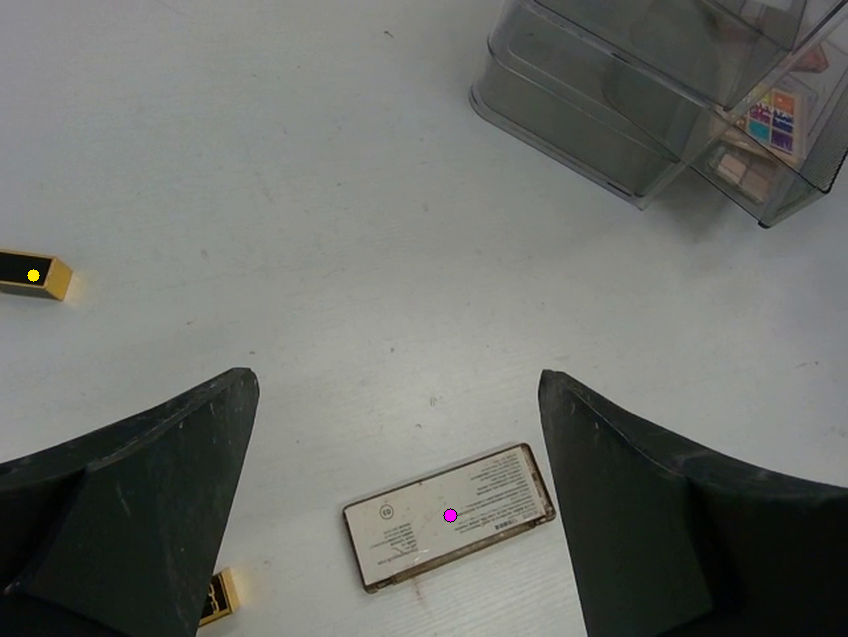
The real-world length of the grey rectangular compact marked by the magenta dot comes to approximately 13 centimetres.
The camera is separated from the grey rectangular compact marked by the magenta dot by 33 centimetres.
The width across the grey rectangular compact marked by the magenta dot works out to 5 centimetres.
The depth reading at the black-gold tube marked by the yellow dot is 32 centimetres.
